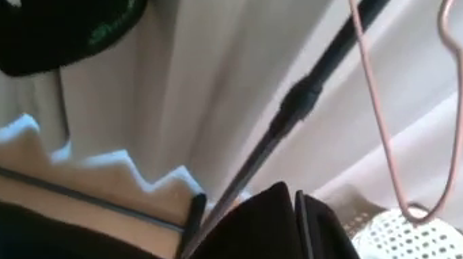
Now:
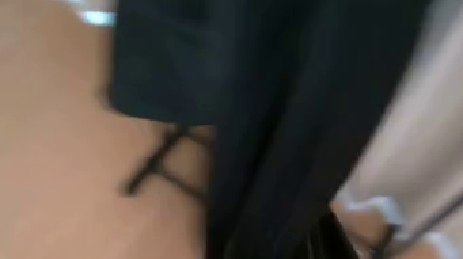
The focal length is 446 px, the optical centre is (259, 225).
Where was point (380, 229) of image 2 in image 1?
[188, 203]
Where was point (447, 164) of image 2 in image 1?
[230, 126]
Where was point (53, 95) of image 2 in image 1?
out of view
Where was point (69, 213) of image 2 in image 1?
out of view
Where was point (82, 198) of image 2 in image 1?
out of view
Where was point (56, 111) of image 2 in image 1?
out of view
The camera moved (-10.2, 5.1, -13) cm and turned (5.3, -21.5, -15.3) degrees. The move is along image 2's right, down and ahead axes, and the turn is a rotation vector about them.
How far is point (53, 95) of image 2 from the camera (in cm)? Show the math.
In image 1: out of view, so can't triangulate
Estimated depth ≈ 151.2 cm
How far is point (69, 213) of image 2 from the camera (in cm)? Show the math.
In image 1: out of view, so can't triangulate
Estimated depth ≈ 136.0 cm
